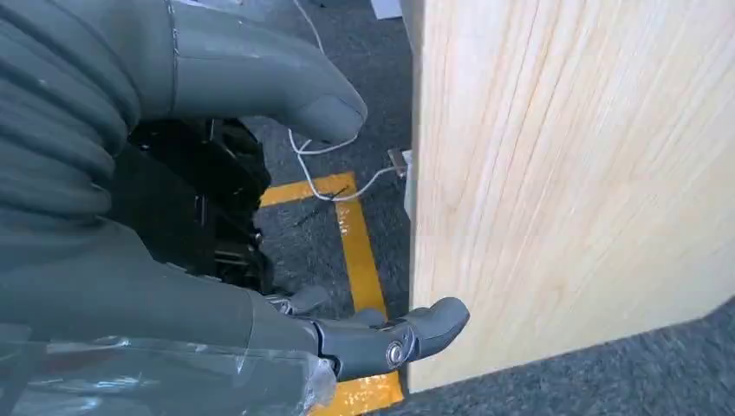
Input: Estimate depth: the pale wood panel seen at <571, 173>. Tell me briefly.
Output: Its depth is about 0.302 meters.
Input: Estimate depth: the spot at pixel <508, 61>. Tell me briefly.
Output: Its depth is about 0.213 meters.
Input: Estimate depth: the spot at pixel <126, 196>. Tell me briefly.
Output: Its depth is about 0.264 meters.
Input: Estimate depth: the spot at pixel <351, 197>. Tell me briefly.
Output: Its depth is about 1.039 meters.
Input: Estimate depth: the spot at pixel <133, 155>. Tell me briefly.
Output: Its depth is about 0.285 meters.
